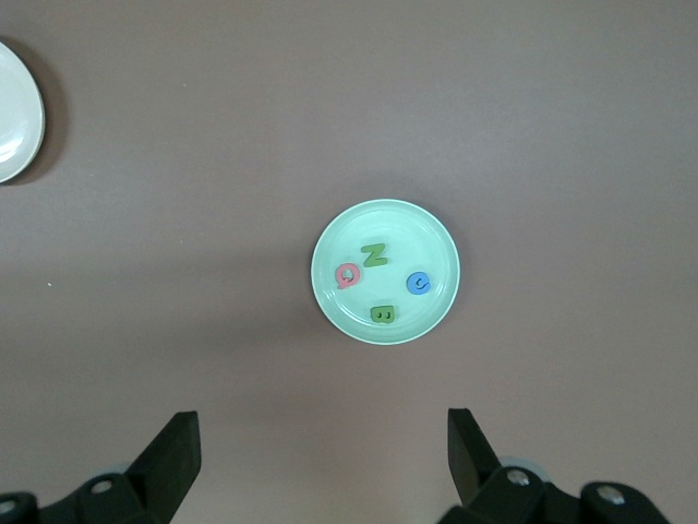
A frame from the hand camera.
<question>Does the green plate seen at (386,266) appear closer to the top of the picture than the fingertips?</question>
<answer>yes</answer>
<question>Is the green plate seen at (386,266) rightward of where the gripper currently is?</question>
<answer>yes</answer>
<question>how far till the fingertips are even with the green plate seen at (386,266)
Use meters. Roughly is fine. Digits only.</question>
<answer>0.42</answer>
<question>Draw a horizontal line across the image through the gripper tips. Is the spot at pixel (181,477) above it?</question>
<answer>no</answer>
